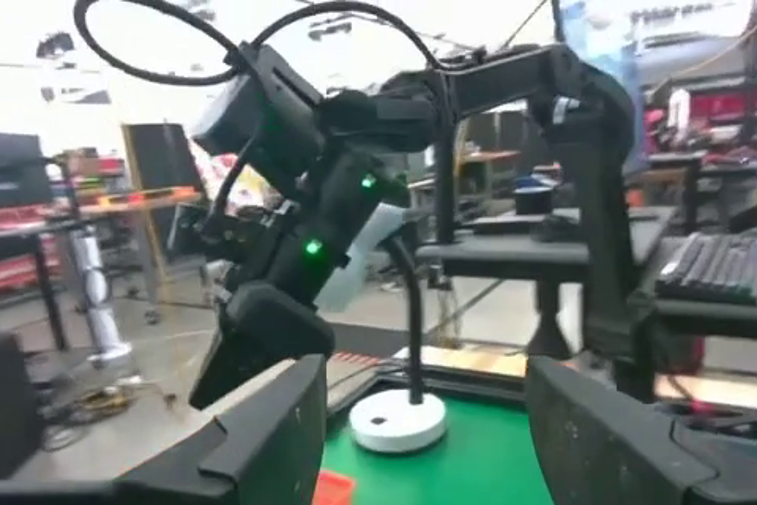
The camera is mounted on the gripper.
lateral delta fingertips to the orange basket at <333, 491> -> left 2.3 inches
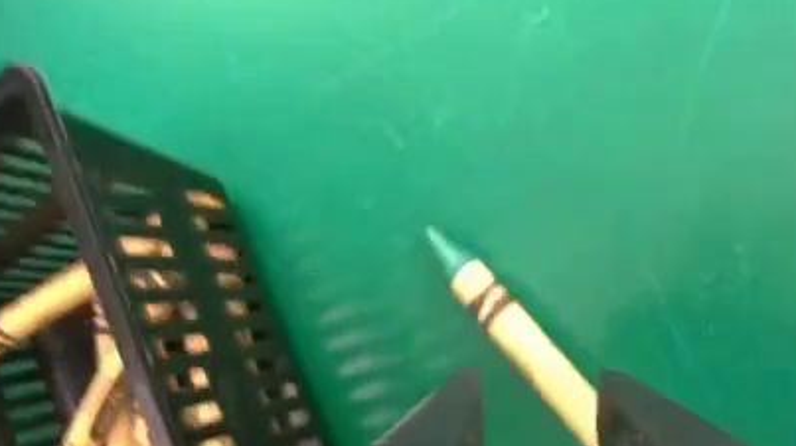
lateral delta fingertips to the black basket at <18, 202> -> left 4.5 inches
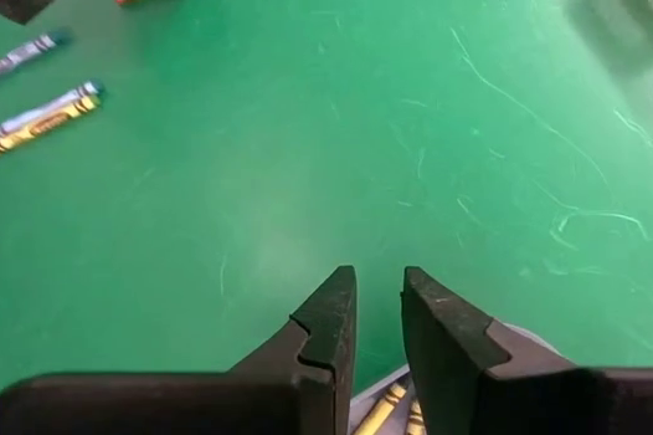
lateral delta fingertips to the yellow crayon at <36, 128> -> left 8.8 inches
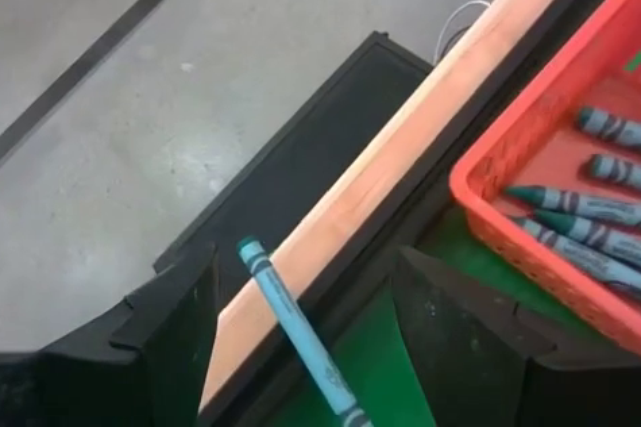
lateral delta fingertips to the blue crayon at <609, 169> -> right 4.6 inches
